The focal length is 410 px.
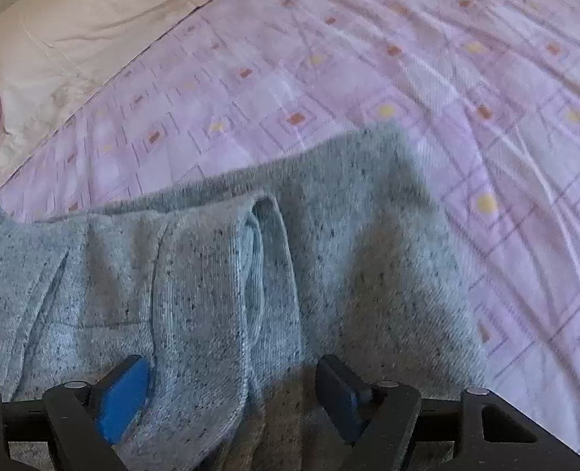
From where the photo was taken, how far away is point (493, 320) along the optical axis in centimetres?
14.9

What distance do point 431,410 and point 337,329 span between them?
0.057 meters

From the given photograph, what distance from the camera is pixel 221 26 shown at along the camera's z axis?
378mm

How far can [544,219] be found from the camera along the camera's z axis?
0.530 ft

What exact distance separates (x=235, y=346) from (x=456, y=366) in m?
0.073

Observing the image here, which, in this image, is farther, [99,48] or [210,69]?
[99,48]

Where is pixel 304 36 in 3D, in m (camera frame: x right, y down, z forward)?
(0.016, -0.159, 0.306)

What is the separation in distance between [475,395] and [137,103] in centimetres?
36.1

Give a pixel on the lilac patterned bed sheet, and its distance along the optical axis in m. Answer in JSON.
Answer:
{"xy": [515, 122], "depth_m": 0.193}

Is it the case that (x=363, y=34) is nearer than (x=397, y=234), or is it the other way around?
(x=397, y=234)

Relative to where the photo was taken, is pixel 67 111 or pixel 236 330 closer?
pixel 236 330

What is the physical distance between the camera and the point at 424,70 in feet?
0.778

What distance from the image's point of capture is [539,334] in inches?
5.42

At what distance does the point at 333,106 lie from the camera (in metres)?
0.247

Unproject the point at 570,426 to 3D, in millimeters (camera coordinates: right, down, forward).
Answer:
(105, 65, 113)

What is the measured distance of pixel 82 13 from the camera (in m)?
0.414

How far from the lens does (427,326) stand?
0.127 m

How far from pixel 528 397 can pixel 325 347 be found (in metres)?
0.081
